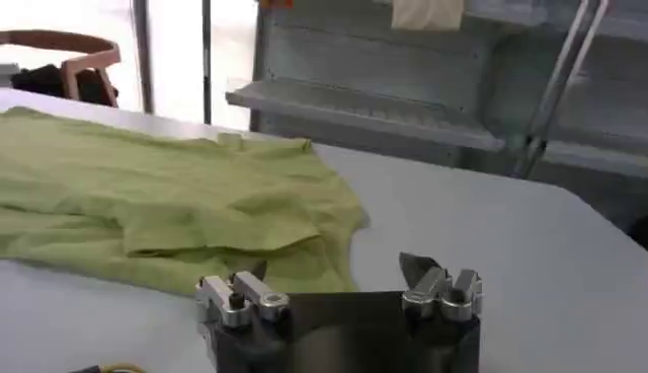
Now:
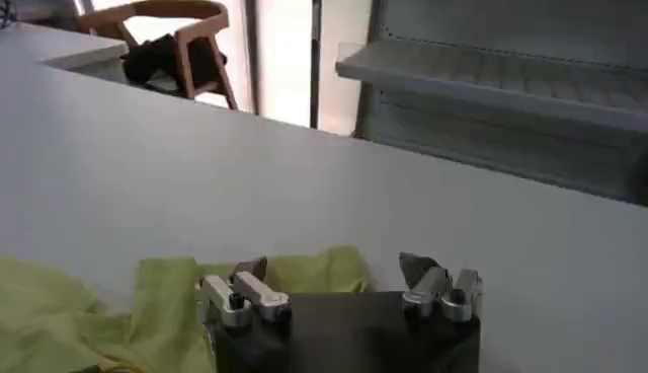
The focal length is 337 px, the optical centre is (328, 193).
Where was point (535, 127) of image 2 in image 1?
[387, 146]
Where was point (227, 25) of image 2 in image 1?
[118, 61]
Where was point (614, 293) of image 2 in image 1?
[369, 186]
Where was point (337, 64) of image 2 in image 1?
[227, 94]
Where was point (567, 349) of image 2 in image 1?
[337, 201]
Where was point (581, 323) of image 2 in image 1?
[348, 194]
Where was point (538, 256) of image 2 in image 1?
[336, 175]
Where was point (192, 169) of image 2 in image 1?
[114, 141]
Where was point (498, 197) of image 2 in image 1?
[322, 154]
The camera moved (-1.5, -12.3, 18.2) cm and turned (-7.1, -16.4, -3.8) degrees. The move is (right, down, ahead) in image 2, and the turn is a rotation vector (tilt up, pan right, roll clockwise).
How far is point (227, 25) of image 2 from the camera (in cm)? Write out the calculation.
Same point in image 1: (118, 61)
Lens distortion: small
Without the rotation = (118, 61) rotated by (7.1, 16.4, 3.8) degrees = (236, 20)
Shift in x = 236 - 227 = 9 px, too small to triangulate
Estimated depth ~ 146.5 cm
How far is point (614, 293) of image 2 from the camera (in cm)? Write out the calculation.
Same point in image 1: (369, 186)
Lens distortion: small
Without the rotation = (369, 186) rotated by (7.1, 16.4, 3.8) degrees = (476, 148)
Shift in y = 148 - 293 = -145 px
Pixels from centre = 148 - 193 = -45 px
Depth = (focal length * move down - pixels from centre * move ahead) / shift = (337 * (-12.3) - (-45) * 18.2) / (-145) = (-4145.1 - (-819)) / (-145) = -3326.1 / (-145) = 22.9 cm
